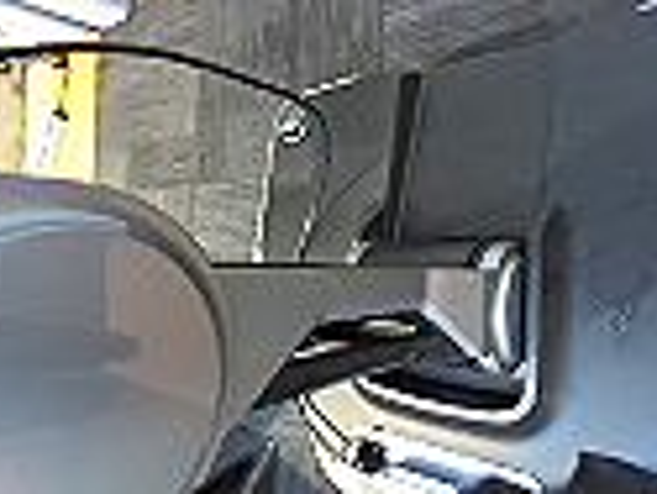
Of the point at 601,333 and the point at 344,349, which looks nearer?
the point at 344,349

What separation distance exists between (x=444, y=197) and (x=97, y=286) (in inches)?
18.86

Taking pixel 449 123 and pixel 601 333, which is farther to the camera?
pixel 449 123

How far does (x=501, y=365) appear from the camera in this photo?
0.41 m

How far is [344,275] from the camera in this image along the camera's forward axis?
265 millimetres

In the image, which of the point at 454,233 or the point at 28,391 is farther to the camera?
the point at 454,233

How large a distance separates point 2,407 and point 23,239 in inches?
1.84

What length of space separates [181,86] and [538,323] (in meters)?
1.25

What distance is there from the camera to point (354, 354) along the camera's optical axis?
11.55 inches

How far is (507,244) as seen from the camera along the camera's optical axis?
0.43 metres

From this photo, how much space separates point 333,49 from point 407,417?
81.3cm

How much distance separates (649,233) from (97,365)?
446 mm

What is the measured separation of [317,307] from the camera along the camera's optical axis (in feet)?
0.81

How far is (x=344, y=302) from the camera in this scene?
0.868 ft

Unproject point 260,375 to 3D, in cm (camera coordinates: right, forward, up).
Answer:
(-3.2, 21.7, -6.1)

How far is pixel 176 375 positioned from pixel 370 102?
21.11 inches

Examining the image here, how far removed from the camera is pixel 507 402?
0.46 metres

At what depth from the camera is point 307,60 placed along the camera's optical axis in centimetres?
107.2

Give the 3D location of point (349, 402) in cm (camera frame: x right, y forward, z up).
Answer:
(2.7, 56.7, -19.3)

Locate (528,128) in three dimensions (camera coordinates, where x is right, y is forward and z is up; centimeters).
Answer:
(23.1, 52.1, 13.6)

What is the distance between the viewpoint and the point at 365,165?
2.022ft

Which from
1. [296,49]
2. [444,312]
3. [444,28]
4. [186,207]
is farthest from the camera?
[186,207]

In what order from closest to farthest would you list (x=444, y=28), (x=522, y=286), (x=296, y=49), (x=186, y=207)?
(x=522, y=286)
(x=444, y=28)
(x=296, y=49)
(x=186, y=207)
